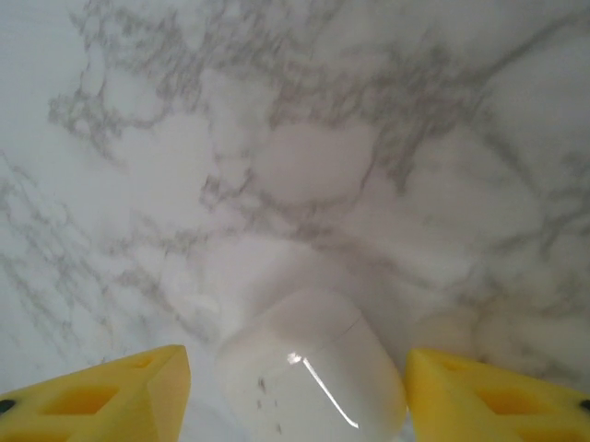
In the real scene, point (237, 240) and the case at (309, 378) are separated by 5 cm, point to point.
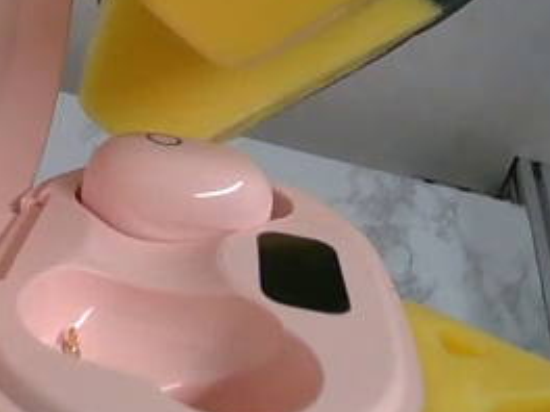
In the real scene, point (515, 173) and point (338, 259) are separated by 69 cm, point to point.
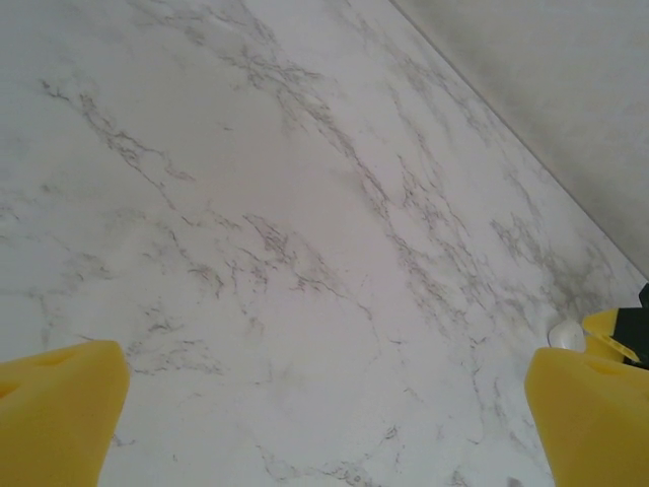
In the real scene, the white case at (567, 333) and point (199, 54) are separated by 50 cm, point to point.
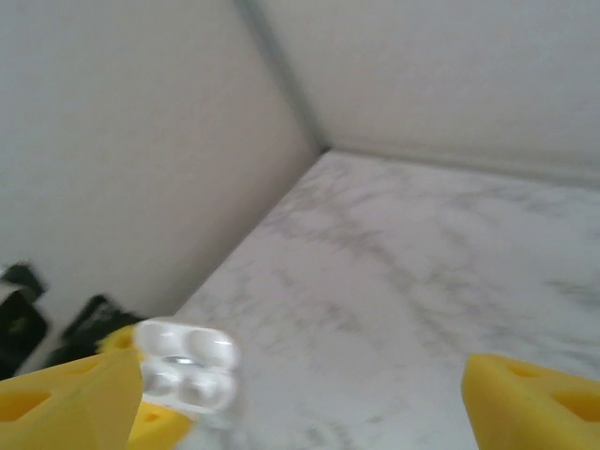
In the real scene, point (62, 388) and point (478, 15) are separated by 58 cm, point to point.
